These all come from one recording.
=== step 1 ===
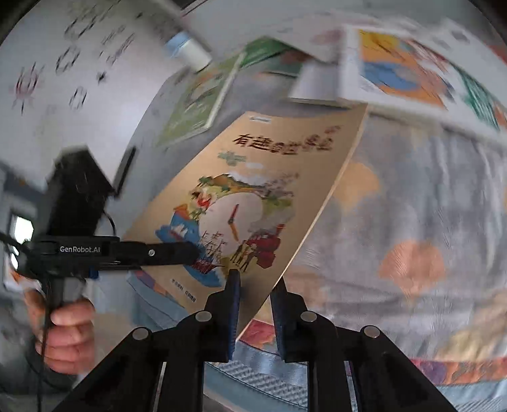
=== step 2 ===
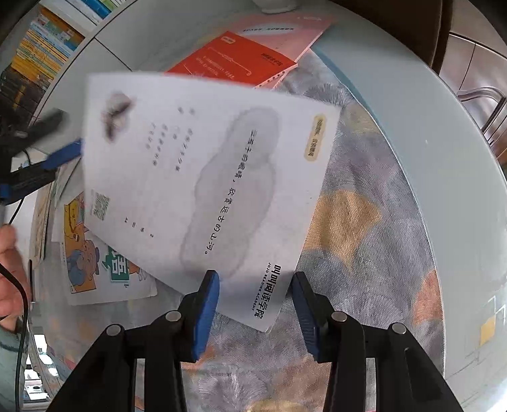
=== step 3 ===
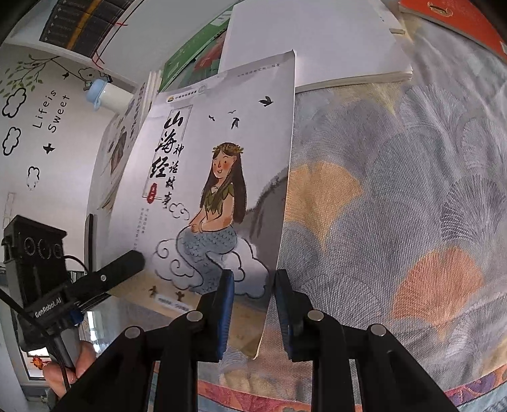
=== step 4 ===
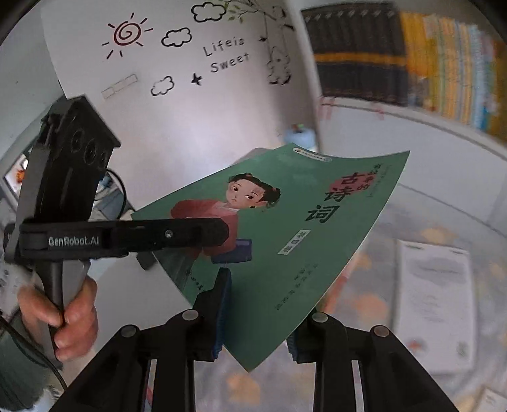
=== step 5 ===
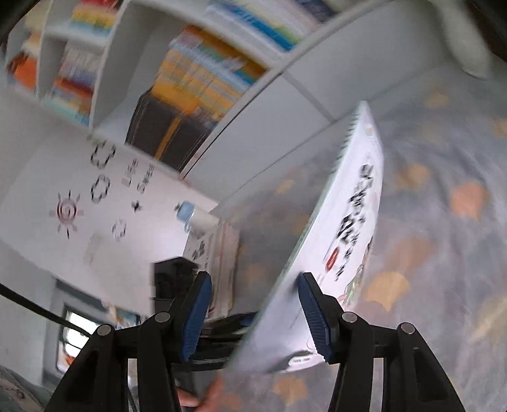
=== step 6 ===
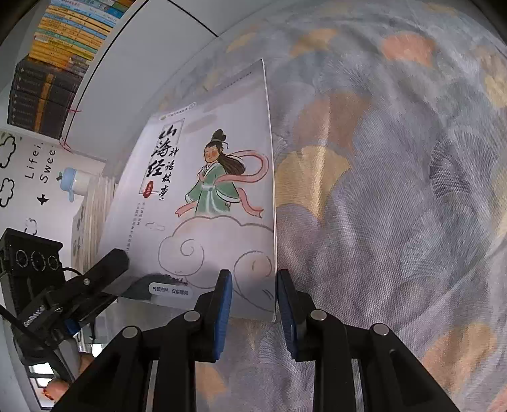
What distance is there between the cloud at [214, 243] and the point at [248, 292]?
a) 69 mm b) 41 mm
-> b
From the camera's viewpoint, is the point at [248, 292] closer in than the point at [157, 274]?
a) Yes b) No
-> a
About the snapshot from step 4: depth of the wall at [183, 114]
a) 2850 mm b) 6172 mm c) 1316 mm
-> c
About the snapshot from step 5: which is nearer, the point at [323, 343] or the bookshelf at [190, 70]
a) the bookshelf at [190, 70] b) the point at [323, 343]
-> b
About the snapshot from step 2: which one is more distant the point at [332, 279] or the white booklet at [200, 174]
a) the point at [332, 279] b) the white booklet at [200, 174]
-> b
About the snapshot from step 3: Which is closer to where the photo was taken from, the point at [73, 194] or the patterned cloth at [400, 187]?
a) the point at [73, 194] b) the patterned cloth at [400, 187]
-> b
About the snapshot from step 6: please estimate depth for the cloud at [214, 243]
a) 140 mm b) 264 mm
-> a
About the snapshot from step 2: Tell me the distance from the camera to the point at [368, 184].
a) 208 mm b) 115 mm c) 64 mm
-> b
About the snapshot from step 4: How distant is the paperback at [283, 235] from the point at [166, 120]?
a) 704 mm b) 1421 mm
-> b
